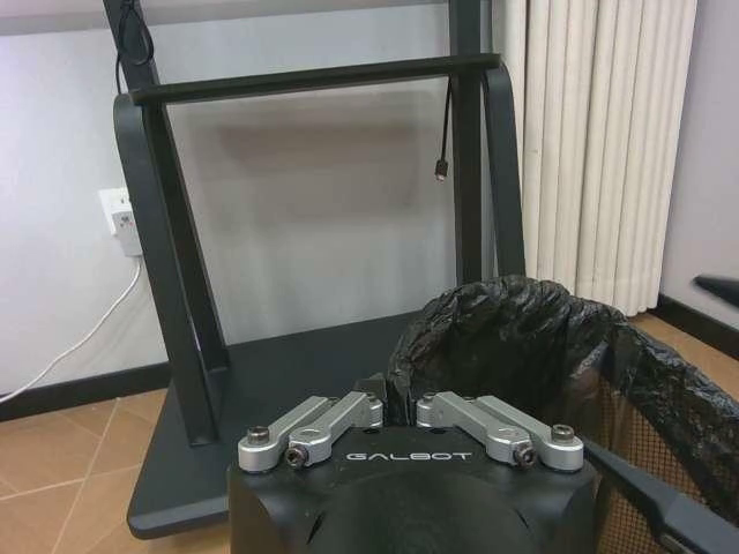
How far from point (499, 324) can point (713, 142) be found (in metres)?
0.872

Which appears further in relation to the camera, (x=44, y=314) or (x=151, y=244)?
(x=44, y=314)

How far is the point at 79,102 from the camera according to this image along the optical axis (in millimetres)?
754

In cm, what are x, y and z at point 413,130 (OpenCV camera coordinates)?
(8.5, -30.9, 90.6)

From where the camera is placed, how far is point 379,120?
883 mm

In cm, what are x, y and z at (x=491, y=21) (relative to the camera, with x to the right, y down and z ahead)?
(21.9, -48.1, 81.9)

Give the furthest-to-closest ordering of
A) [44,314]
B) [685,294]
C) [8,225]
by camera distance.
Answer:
1. [685,294]
2. [44,314]
3. [8,225]

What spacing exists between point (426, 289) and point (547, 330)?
79.0 cm

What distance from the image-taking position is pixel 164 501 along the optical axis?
23.42 inches

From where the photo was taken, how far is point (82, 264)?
85.1 centimetres

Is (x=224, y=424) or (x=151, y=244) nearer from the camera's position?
(x=151, y=244)

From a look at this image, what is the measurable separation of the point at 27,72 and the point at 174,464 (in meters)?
0.663

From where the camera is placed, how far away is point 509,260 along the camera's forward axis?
27.89 inches

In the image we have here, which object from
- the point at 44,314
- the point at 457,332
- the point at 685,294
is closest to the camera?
the point at 457,332

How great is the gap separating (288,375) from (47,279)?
0.488 meters

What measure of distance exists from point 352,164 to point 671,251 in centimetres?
71.4

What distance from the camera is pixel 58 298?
863 millimetres

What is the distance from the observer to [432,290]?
3.440 feet

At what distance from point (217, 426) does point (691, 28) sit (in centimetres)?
105.5

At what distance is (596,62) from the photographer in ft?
2.594

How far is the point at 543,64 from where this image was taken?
0.771 metres

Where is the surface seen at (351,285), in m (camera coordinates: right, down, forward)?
(-0.043, 0.001, 1.001)

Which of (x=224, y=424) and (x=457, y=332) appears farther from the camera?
(x=224, y=424)
